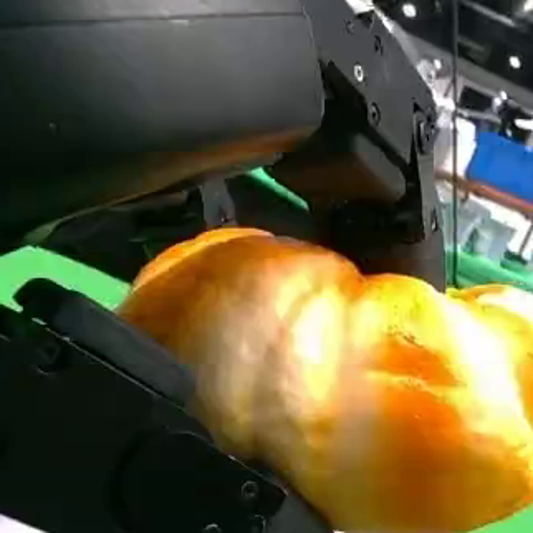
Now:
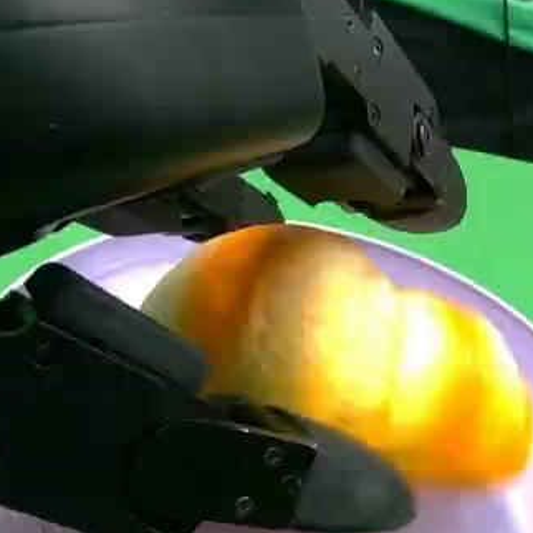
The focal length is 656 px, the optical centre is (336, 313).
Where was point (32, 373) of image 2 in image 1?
on the gripper
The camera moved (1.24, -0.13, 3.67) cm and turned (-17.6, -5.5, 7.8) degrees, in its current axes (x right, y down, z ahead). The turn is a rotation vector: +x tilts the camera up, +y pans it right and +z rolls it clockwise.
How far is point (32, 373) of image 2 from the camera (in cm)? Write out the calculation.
Match in image 1: it moves with the camera, so can't triangulate
Depth by eye ≈ 8.1 cm
